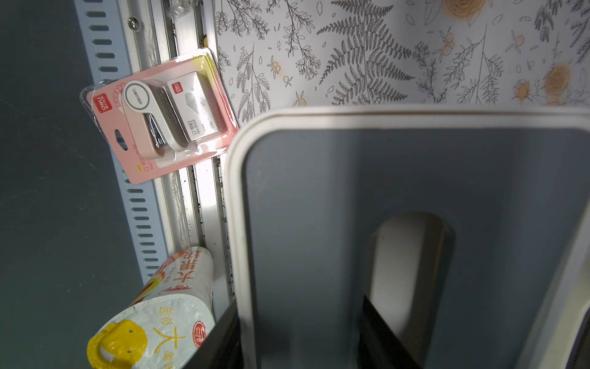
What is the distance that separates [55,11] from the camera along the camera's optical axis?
0.19 meters

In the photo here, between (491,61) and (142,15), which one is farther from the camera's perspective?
(491,61)

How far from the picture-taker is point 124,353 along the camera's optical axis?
175 millimetres

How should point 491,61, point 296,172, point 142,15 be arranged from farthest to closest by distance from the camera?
1. point 491,61
2. point 142,15
3. point 296,172

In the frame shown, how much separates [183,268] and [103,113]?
17.1cm

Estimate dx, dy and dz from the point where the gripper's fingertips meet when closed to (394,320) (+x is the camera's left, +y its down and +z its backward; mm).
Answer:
(-55, 22, -24)

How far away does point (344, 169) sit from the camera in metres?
0.06

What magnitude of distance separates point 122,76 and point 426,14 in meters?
0.31

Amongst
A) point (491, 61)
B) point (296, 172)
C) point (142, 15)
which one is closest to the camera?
point (296, 172)

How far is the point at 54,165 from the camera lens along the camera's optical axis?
9.05 inches

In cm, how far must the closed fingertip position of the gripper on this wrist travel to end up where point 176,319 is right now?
14.4

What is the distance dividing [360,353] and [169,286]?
0.592ft

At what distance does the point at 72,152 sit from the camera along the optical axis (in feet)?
0.74

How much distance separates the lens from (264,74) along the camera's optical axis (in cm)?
21.6

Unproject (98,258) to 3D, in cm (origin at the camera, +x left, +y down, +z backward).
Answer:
(25.4, 8.6, -26.2)

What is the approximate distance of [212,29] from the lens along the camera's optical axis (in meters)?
0.20

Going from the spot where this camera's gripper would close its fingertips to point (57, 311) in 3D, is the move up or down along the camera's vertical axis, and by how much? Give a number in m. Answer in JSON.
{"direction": "down", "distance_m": 0.108}

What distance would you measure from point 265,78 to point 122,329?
0.804 feet

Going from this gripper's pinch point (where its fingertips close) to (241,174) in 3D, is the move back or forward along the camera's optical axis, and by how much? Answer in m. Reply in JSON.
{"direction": "back", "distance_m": 0.035}

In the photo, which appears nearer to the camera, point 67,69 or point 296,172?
point 296,172

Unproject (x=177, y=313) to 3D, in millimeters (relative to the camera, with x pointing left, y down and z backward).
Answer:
(102, 101, -175)

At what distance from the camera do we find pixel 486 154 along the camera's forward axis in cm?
6.1

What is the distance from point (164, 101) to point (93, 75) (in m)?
0.09

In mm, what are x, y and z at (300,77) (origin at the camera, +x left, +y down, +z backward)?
(-2, -107, -217)

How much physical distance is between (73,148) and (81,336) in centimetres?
25.4

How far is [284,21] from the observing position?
0.668 ft
